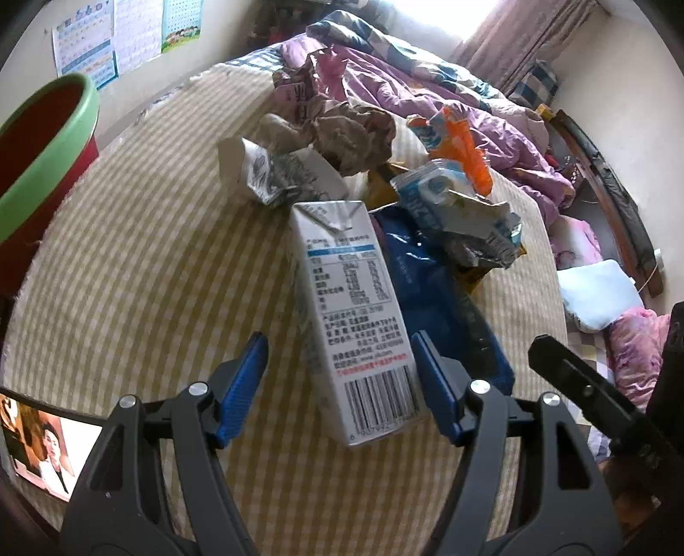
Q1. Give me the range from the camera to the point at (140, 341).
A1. 11.1 centimeters

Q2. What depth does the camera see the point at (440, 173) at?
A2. 15.9 centimeters

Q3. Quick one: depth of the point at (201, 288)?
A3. 13.7 centimeters

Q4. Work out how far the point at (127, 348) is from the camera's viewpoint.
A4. 10.6 centimeters

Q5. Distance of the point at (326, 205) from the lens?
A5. 12.5 centimeters

